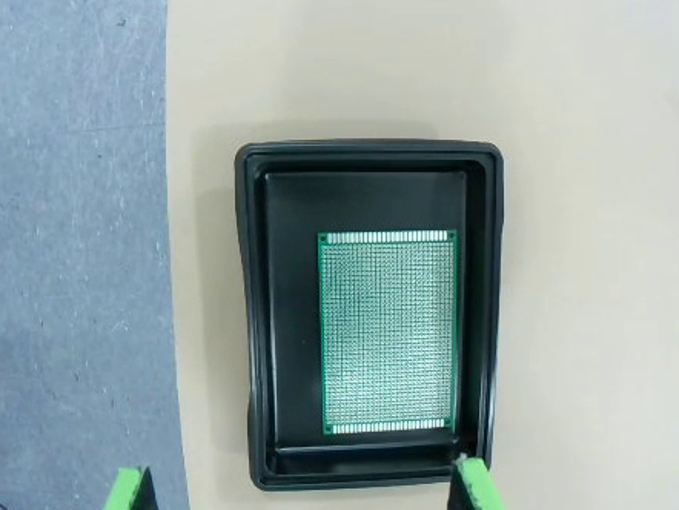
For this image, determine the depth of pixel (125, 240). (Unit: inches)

Depth: 45.8 inches.

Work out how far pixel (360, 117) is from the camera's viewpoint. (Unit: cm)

30.6 centimetres.

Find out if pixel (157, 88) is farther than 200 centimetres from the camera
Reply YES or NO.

NO

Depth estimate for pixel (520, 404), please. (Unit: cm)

Close to 33.0 centimetres.

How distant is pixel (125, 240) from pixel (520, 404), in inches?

Estimated: 40.4 inches.

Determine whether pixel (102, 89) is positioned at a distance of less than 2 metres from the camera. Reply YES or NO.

YES

